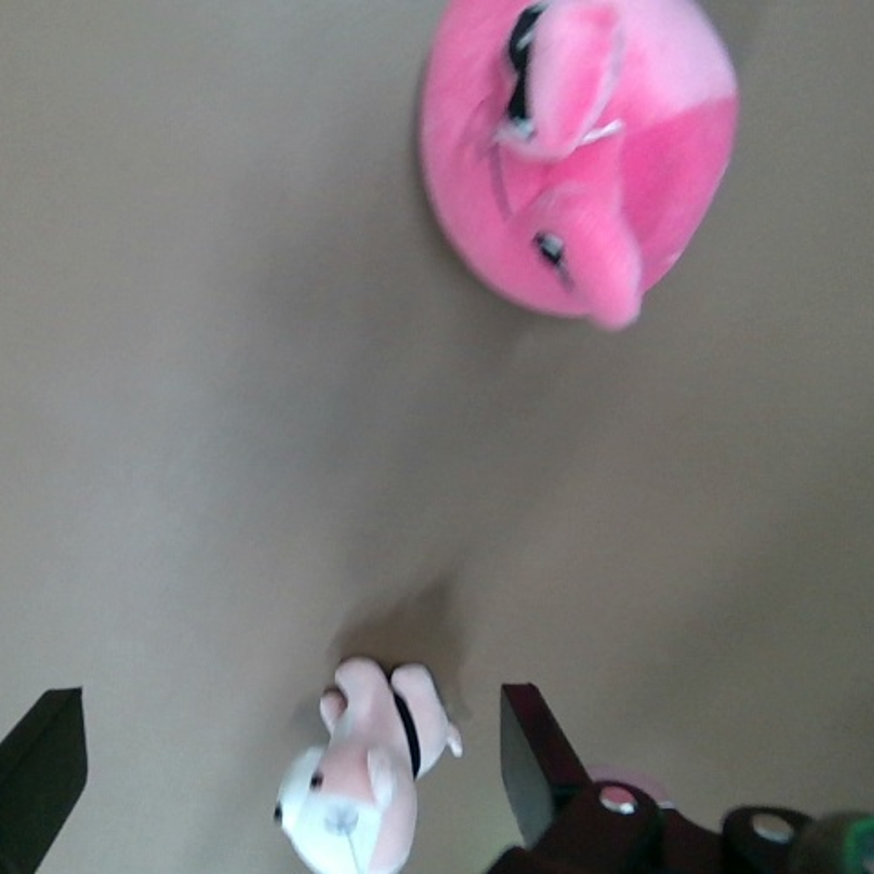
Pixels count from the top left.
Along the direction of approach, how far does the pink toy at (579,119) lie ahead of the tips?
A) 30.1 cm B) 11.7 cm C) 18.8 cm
B) 11.7 cm
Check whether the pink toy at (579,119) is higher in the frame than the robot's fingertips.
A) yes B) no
A) yes
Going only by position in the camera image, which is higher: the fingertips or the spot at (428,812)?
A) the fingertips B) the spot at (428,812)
A) the fingertips
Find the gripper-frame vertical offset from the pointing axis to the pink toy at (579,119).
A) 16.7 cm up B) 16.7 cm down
A) 16.7 cm up
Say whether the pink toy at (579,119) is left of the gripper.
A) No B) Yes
A) No
